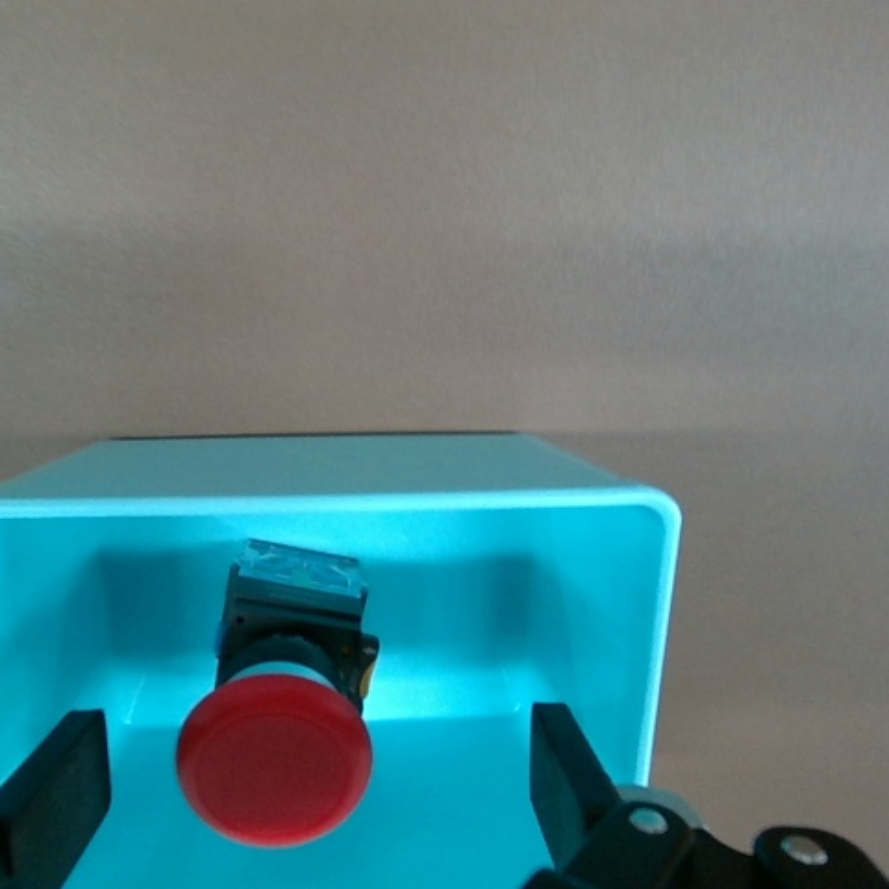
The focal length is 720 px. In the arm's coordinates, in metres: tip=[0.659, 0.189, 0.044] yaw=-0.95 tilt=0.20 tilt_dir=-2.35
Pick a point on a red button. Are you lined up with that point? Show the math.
Red button: at (276, 765)
Going straight down, the gripper lands at: (323, 723)
Offset right in the picture ~ -0.007 m
Offset up in the picture ~ 0.010 m (measured in the arm's xy plane; from this camera angle, the point appears below the landing spot)
Picture right, in the arm's axes = (cos(yaw), sin(yaw)) = (cos(-0.95), sin(-0.95)) = (0.582, -0.813)
Picture up, in the arm's axes = (-sin(yaw), cos(yaw)) = (0.813, 0.582)
Move = offset right * picture right + offset up * picture up = -0.007 * (0.582, -0.813) + 0.010 * (0.813, 0.582) = (0.004, 0.012) m
New position = tip + move = (0.659, 0.189) + (0.004, 0.012) = (0.663, 0.201) m
Length of the move = sqrt(0.004**2 + 0.012**2) = 0.013 m
Lined up (within 0.02 m)? 0.013 < 0.02, so yes
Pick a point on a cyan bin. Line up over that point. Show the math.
Cyan bin: at (289, 497)
Going straight down, the gripper lands at: (323, 723)
Offset right in the picture ~ -0.003 m
Offset up in the picture ~ 0.061 m
Picture right, in the arm's axes = (cos(yaw), sin(yaw)) = (cos(-0.95), sin(-0.95)) = (0.582, -0.813)
Picture up, in the arm's axes = (-sin(yaw), cos(yaw)) = (0.813, 0.582)
Move = offset right * picture right + offset up * picture up = -0.003 * (0.582, -0.813) + 0.061 * (0.813, 0.582) = (0.048, 0.038) m
New position = tip + move = (0.659, 0.189) + (0.048, 0.038) = (0.707, 0.227) m
Length of the move = sqrt(0.048**2 + 0.038**2) = 0.061 m
Lined up to begin with (within 0.02 m)? 0.061 >= 0.02, so no
